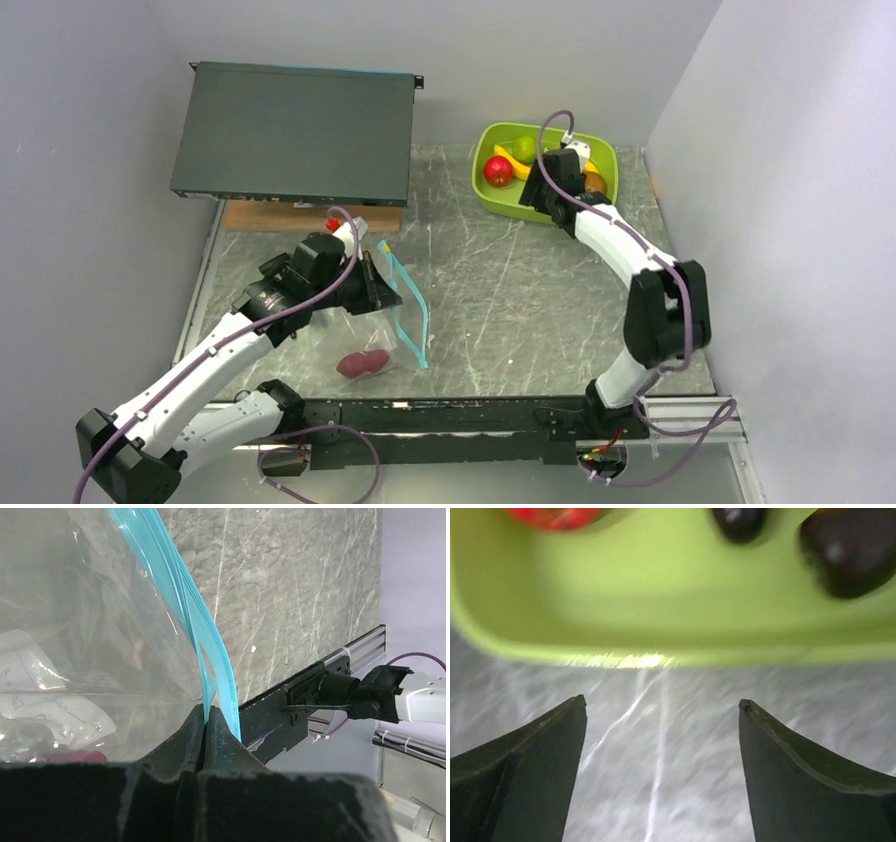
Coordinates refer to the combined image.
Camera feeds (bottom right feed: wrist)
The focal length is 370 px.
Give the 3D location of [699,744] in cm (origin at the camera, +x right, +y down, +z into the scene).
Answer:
(2.0, 5.2, 28.5)

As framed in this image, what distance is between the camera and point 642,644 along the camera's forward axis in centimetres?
27.9

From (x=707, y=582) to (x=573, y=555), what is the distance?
112 mm

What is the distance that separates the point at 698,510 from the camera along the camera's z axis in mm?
278

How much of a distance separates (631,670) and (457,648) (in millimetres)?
163

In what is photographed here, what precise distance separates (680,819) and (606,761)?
0.240 ft

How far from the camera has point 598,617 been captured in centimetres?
29.4

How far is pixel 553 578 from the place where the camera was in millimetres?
300

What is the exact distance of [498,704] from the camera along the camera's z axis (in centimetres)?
32.0

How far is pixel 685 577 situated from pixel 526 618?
12.2 centimetres

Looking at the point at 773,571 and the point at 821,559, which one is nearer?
the point at 821,559

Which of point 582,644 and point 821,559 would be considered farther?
point 582,644

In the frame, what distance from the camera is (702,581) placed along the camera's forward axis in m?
0.28

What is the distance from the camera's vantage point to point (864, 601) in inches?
9.98

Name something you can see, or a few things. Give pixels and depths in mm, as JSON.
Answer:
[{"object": "green tub", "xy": [647, 619], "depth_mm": 287}]

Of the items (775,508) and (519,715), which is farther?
(519,715)

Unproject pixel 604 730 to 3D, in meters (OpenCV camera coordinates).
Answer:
(-0.055, 0.044, 0.301)

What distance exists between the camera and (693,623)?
11.00 inches
